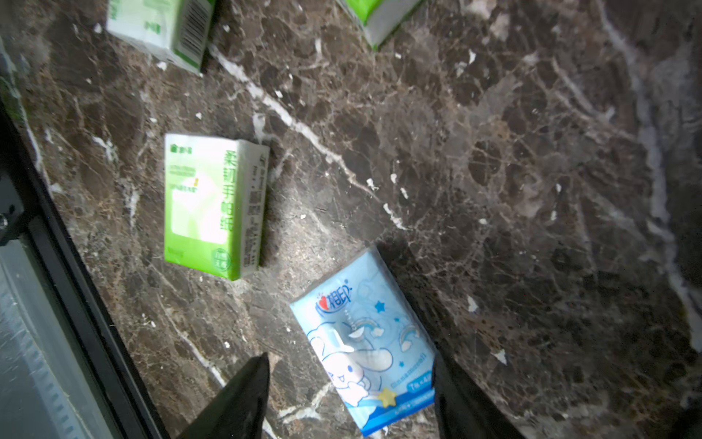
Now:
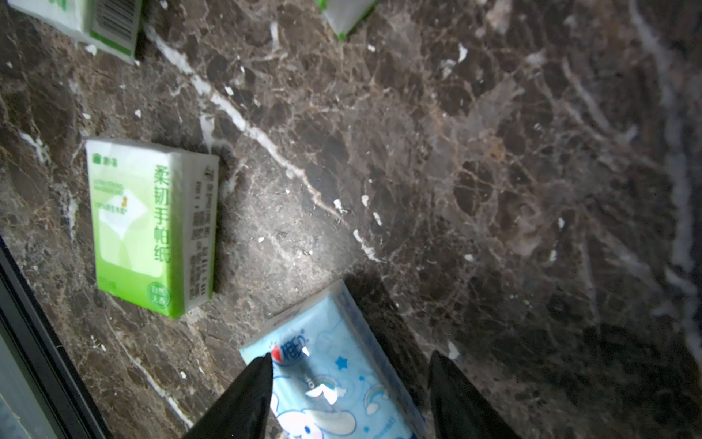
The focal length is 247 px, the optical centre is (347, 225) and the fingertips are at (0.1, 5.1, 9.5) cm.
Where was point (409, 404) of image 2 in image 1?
[436, 348]
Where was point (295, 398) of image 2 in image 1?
[339, 341]
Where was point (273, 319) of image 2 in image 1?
[314, 283]
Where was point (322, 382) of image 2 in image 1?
[363, 324]
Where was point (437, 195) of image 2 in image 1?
[455, 170]
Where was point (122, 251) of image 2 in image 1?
[191, 224]
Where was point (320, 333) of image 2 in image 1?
[361, 282]
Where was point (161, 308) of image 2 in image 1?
[222, 271]
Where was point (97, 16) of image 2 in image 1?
[180, 37]
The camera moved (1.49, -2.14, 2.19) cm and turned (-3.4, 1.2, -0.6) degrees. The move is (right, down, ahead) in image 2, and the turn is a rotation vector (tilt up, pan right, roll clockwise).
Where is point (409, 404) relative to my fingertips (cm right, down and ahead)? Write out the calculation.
Match in image 1: (436, 348)
Lens distortion: small
Corrected for the turn = (436, 348) rotated by (3.4, -1.2, 0.6) degrees = (427, 330)
Parallax in y = 330 - 404 = -74 px
Pixels from centre = 330 - 225 = 105 px
Depth = (focal length * move down - pixels from centre * move ahead) / parallax = (247 * (-2.14) - 105 * 2.19) / (-74) = (-528.58 - 229.95) / (-74) = -758.53 / (-74) = 10.3 cm
Right of the camera: about 2.6 cm
Down from the camera: about 7.0 cm
From the fingertips = (right, down, depth) - fingertips = (2.6, 7.0, 10.3) - (0.1, 5.1, 9.5) = (2.5, 1.9, 0.8) cm
If I closed now, would that point be between the fingertips? no
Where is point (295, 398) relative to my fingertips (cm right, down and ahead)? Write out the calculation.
Match in image 1: (339, 341)
Lens distortion: small
Corrected for the turn = (339, 341) rotated by (3.4, -1.2, 0.6) degrees = (333, 324)
Parallax in y = 324 - 398 = -74 px
Pixels from centre = 324 - 225 = 99 px
Depth = (focal length * move down - pixels from centre * move ahead) / parallax = (247 * (-2.14) - 99 * 2.19) / (-74) = (-528.58 - 216.81) / (-74) = -745.39 / (-74) = 10.1 cm
Right of the camera: about -2.1 cm
Down from the camera: about 6.6 cm
From the fingertips = (right, down, depth) - fingertips = (-2.1, 6.6, 10.1) - (0.1, 5.1, 9.5) = (-2.2, 1.5, 0.6) cm
If I closed now, would that point be between the fingertips? maybe
